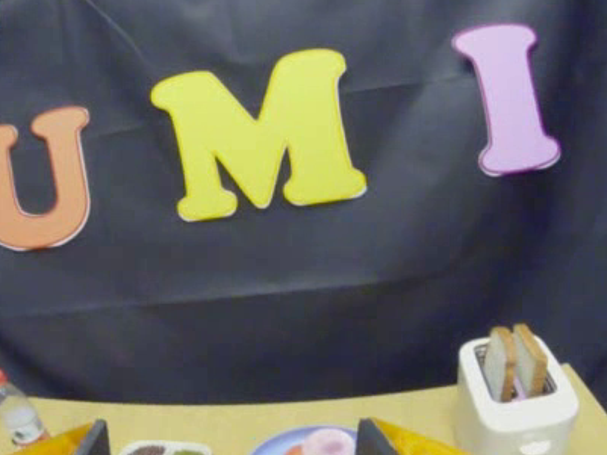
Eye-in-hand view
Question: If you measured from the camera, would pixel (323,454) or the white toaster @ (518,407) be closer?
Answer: the white toaster @ (518,407)

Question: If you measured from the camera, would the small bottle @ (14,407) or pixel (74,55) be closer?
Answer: the small bottle @ (14,407)

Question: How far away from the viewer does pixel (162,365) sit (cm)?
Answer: 90.2 centimetres

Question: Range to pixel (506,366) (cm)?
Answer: 52.7 centimetres

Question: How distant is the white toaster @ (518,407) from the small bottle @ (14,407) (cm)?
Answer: 62.4 centimetres

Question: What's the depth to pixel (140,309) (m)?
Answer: 0.882 metres

